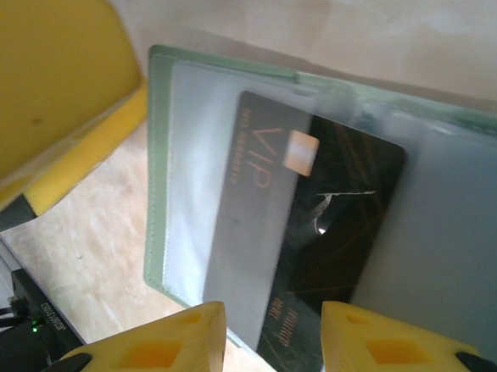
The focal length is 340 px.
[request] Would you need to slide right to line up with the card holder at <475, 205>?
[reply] Yes
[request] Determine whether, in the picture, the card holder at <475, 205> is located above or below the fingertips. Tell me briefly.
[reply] The card holder at <475, 205> appears above the fingertips in the picture.
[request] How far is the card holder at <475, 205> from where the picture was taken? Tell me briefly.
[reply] Around 76mm.
